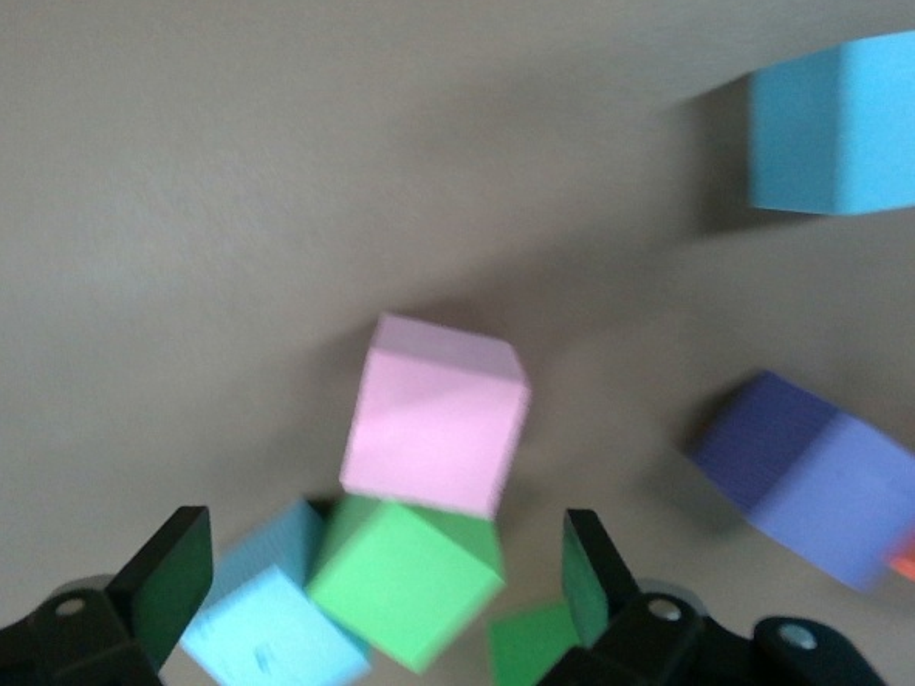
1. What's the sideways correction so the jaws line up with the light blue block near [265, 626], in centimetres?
left: 5.9
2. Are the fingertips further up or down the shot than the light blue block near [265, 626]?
up
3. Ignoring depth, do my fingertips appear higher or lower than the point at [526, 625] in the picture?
higher
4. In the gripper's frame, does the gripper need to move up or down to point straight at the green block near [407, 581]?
down
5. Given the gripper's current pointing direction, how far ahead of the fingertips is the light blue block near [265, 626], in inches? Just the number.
3.5
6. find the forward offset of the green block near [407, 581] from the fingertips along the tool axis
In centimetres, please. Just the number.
8.8
